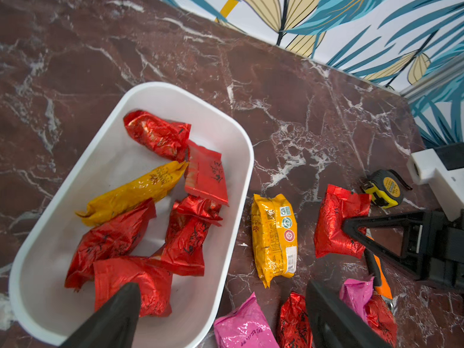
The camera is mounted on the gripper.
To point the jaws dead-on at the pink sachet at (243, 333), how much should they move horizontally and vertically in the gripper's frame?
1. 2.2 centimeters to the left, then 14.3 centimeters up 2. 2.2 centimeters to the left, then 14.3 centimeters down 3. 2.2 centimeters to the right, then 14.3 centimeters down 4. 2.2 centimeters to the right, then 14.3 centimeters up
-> 3.
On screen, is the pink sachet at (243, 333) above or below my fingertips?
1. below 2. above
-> 1.
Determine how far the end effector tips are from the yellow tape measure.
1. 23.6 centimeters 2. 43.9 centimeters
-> 2.
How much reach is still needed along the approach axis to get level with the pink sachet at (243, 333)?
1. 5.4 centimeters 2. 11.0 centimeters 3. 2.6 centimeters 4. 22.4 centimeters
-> 1.
